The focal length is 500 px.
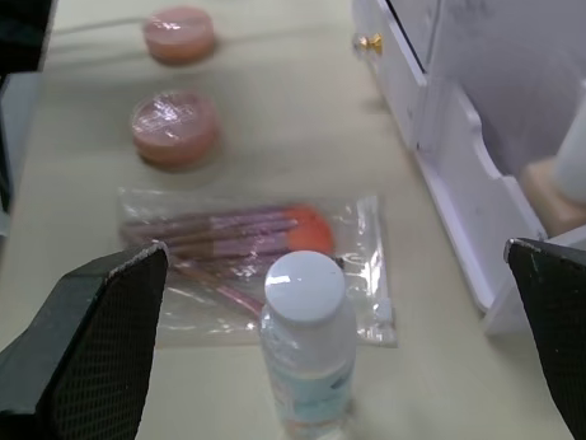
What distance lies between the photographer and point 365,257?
0.797ft

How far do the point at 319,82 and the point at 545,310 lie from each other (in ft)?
0.881

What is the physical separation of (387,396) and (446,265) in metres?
0.071

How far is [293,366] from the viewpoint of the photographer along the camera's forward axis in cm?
15.2

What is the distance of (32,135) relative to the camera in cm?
32.2

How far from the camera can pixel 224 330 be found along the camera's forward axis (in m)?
0.223

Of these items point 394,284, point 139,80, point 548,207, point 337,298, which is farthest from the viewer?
point 139,80

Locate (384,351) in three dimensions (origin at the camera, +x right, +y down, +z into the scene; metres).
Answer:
(0.039, 0.056, 0.212)

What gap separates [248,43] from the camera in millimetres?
369

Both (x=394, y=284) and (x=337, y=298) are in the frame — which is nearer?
(x=337, y=298)

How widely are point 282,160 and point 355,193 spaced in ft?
0.159

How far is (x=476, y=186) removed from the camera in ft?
0.746

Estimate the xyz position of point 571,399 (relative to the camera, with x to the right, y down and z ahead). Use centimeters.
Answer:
(4.5, 2.9, 8.0)

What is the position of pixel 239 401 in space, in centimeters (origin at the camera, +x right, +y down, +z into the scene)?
(-2.1, 7.3, 20.3)

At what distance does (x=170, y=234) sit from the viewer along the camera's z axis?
25.8 centimetres

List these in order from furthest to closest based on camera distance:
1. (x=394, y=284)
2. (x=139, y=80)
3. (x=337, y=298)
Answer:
(x=139, y=80), (x=394, y=284), (x=337, y=298)

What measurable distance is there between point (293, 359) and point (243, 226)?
4.60 inches

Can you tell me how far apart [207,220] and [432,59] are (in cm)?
13.9

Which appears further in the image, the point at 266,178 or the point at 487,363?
the point at 266,178

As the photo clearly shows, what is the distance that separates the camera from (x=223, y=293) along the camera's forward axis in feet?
0.771

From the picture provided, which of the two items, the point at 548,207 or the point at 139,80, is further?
the point at 139,80

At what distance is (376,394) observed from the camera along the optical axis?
20.1 cm

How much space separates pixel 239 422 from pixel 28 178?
0.654 feet
